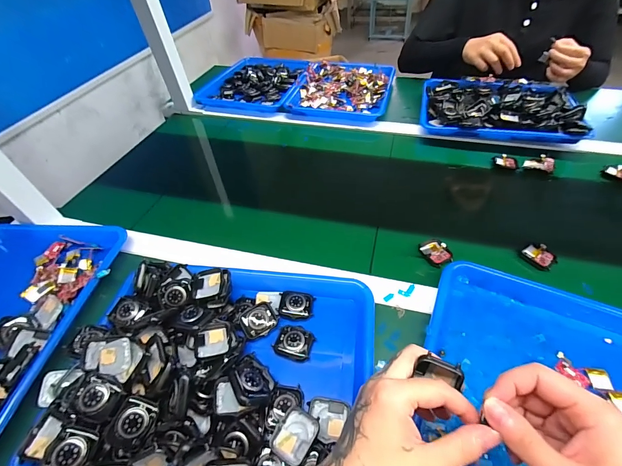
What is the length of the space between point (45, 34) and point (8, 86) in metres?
0.226

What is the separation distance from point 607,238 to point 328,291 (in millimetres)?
1233

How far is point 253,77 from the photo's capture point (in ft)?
2.828

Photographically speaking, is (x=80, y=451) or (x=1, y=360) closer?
(x=80, y=451)

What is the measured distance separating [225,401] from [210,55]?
5.996ft

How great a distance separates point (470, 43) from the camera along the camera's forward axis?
68.3 cm

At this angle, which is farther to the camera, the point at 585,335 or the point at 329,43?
the point at 329,43

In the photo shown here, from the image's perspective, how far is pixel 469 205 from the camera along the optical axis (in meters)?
1.030

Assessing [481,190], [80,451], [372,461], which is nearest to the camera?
[372,461]

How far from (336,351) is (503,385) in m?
0.189

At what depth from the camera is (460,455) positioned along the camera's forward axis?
0.685 ft

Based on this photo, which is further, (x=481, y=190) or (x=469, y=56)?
(x=481, y=190)

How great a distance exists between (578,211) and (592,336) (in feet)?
3.347

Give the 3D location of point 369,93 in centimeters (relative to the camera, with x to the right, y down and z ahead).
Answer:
(15.1, -35.8, 77.1)

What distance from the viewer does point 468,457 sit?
20.8 centimetres

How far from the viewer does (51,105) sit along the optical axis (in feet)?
3.517

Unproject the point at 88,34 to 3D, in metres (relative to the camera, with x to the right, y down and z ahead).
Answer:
(-0.805, -0.724, 1.135)

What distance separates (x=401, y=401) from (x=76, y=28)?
4.917ft

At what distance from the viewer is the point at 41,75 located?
1024mm

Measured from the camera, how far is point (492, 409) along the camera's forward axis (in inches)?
8.46

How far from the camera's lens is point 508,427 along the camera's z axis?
0.208 metres

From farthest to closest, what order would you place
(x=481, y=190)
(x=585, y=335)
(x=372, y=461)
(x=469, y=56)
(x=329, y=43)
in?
1. (x=329, y=43)
2. (x=481, y=190)
3. (x=469, y=56)
4. (x=585, y=335)
5. (x=372, y=461)

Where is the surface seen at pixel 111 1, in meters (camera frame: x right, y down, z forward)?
(-0.749, -0.879, 1.172)
